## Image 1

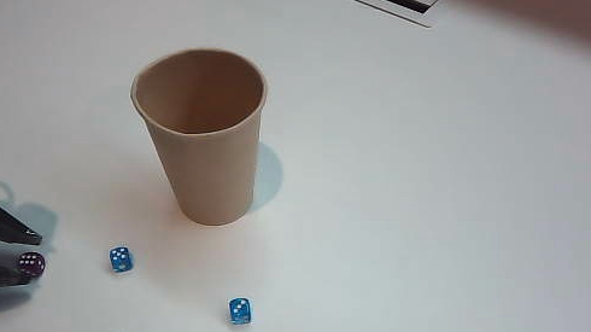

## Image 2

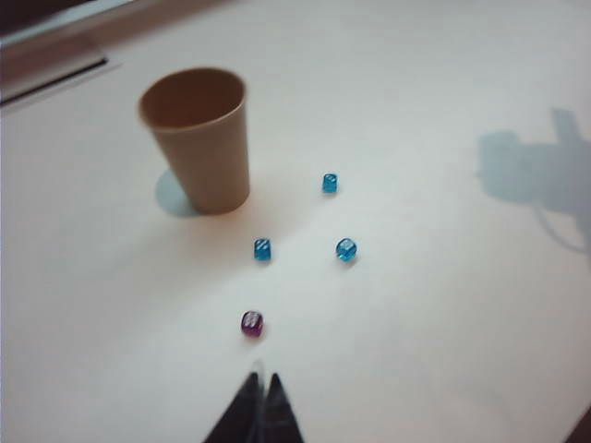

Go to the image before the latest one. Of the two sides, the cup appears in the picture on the left.
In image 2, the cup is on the left.
